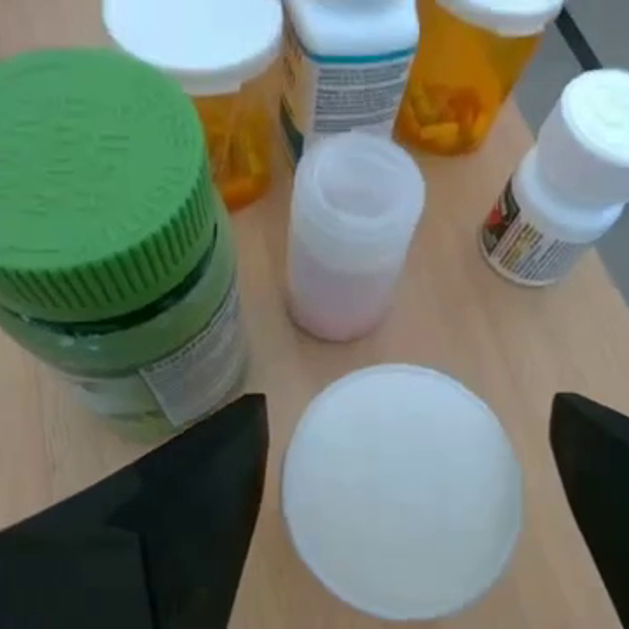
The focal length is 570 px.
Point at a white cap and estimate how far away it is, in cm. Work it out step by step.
Position in the image: (208, 41)
Endpoints: (121, 48), (278, 48)
Apparent size = 278 - 121 = 157 px
Real size ~ 4.0 cm
Distance = focal length * real size / apparent size = 570 * 4.0 / 157 = 14.5 cm
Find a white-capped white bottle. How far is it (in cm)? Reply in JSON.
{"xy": [608, 137], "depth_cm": 15.7}
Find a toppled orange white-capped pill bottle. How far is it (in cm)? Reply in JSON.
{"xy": [481, 34], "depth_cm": 17.6}
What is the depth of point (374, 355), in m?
0.186
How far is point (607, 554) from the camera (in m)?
0.086
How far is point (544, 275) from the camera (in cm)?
20.2
